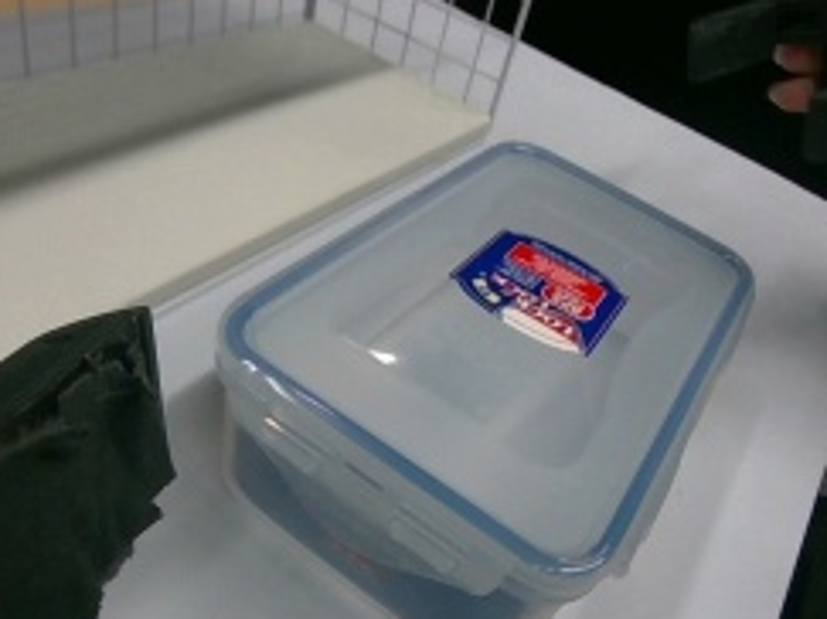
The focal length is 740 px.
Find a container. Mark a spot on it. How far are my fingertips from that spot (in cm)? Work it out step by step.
Where the fingertips would meet: at (519, 362), depth: about 11.4 cm
Container: at (467, 369), depth: about 21.0 cm
Forward = object depth - fingertip depth = 21.0 - 11.4 = 9.6 cm
Right of the fingertips: about -0.6 cm
Down from the fingertips: about 0.8 cm
Distance = sqrt(forward^2 + right^2 + down^2) = sqrt(9.6^2 + (-0.6)^2 + 0.8^2) = 9.7 cm
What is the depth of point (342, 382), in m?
0.195
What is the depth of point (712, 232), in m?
0.461
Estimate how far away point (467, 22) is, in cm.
62.7
